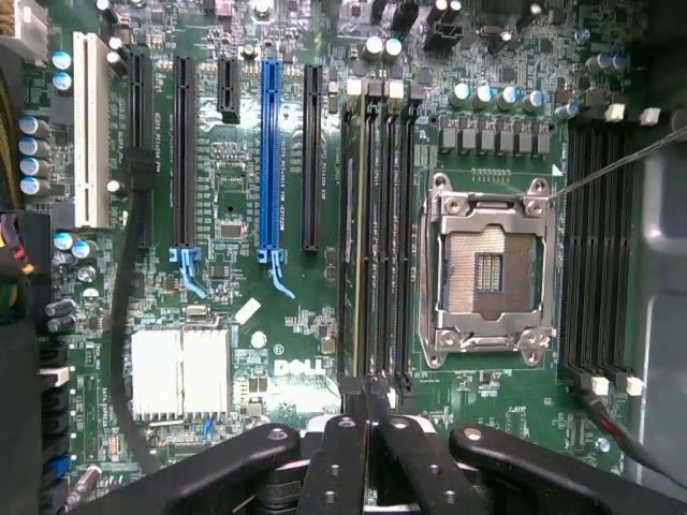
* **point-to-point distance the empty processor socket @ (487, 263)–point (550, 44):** 125 mm.
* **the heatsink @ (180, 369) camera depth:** 206 mm.
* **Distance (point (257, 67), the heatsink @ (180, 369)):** 155 mm.
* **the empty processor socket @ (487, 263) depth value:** 228 mm.
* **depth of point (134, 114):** 197 mm.
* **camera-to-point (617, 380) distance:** 226 mm.
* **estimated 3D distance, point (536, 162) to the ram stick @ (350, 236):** 112 mm.
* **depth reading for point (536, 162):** 232 mm.
